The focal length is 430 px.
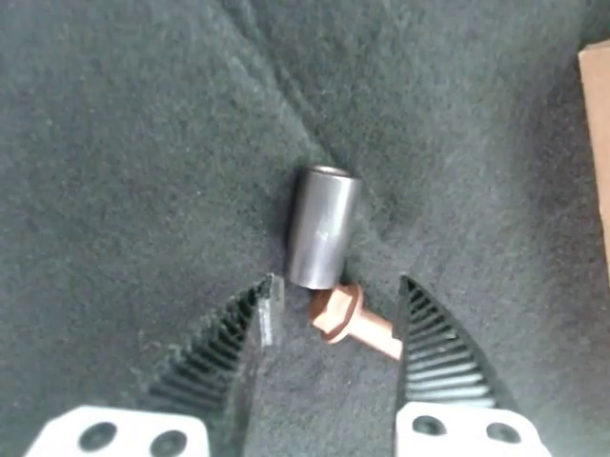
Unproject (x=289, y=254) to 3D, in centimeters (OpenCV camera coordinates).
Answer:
(-0.9, 0.9, 14.7)

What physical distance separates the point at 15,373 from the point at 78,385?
0.071 feet

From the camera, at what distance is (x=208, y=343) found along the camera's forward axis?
0.332 ft

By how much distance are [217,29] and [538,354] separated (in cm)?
16.6

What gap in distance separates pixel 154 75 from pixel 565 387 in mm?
193

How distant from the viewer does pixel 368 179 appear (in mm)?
148

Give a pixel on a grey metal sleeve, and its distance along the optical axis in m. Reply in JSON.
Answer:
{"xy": [324, 228], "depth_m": 0.139}

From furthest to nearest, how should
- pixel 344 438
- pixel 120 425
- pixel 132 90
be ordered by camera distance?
pixel 344 438 → pixel 132 90 → pixel 120 425

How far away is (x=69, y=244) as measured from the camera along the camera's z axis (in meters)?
0.15

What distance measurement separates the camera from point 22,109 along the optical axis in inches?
5.20

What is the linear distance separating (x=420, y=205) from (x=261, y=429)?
108 millimetres

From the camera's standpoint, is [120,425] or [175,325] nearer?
[120,425]

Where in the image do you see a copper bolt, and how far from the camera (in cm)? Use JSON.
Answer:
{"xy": [352, 323], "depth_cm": 14.7}

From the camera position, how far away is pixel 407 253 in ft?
0.51

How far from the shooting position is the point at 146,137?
0.14 metres

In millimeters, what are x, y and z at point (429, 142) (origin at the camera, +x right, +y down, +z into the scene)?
(39, -29, 146)

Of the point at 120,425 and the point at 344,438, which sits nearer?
the point at 120,425

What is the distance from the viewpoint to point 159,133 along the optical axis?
0.14 metres

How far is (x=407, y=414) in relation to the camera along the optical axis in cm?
8.2
